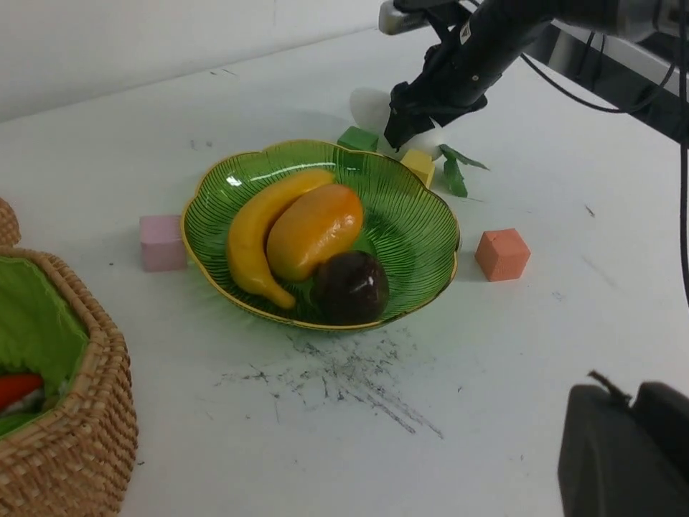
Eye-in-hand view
The real-world length of the pink cube at 160,227 comes to approximately 1.9 inches.
Edge to edge, the pink cube at 160,227 spans 1.2 inches.
The z-distance from the camera to the mango at 316,228 is 21.5 inches.
